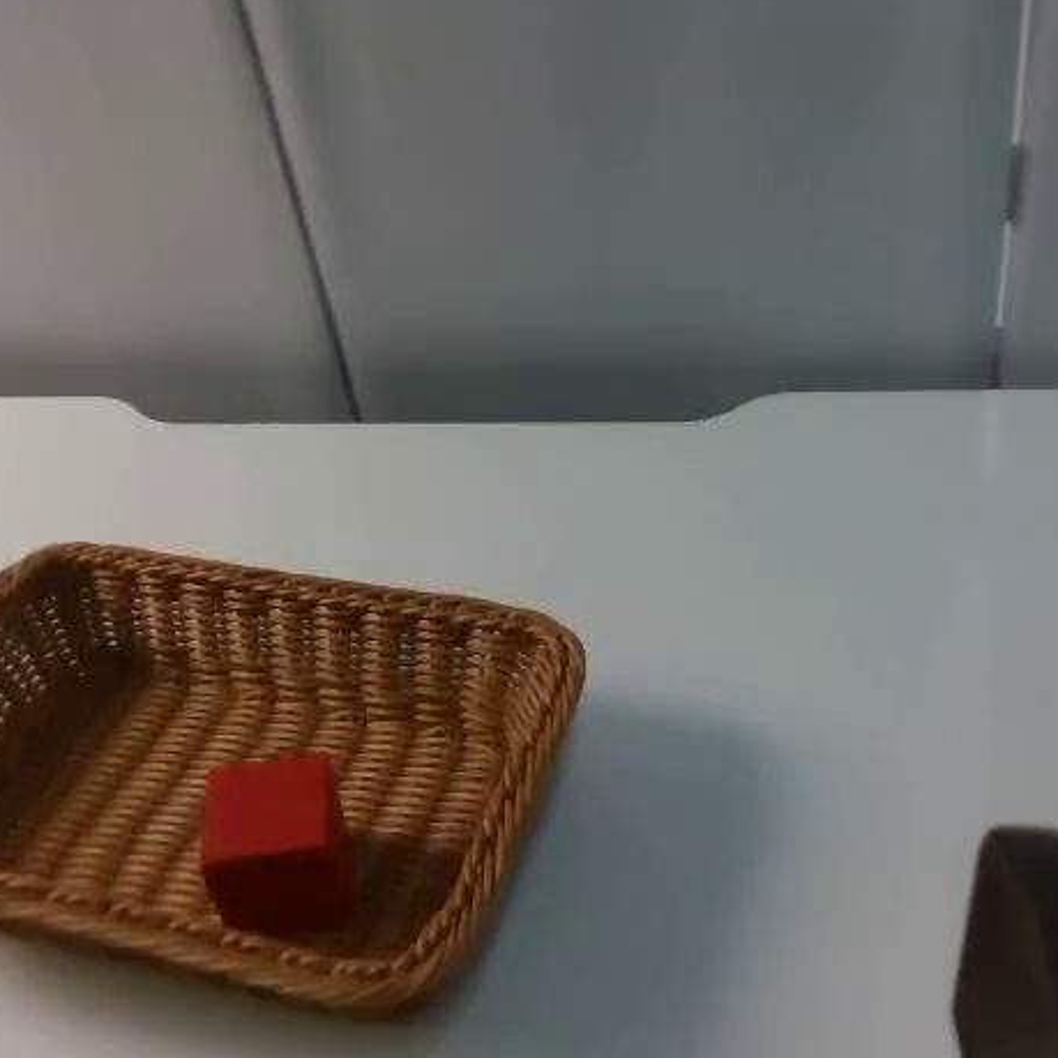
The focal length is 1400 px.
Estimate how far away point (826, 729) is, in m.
0.642
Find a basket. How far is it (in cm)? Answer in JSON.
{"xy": [102, 902], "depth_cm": 53.7}
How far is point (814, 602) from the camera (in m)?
0.708
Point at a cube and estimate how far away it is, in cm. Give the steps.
Position in the image: (277, 837)
Opposite edges: (202, 858), (346, 840)
Size in pixels = sqrt((346 - 202)^2 + (858 - 840)^2) = 145 px
Real size: about 5.7 cm
Distance from the camera = focal length * real size / size in pixels = 1400 * 5.7 / 145 = 55.0 cm
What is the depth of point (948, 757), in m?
0.622
